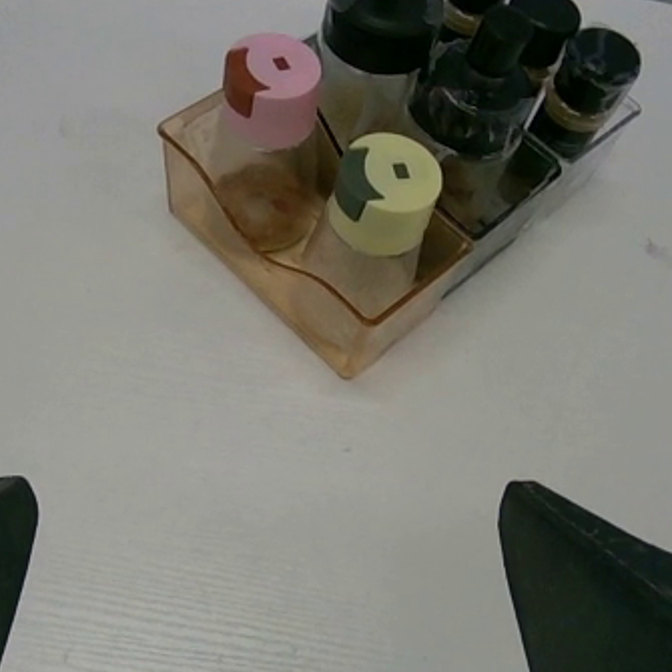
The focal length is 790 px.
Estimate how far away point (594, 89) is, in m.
0.405
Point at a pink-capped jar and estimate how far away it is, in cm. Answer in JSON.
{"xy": [261, 165], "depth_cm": 39.4}
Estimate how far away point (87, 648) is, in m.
0.346
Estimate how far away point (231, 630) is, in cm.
35.7
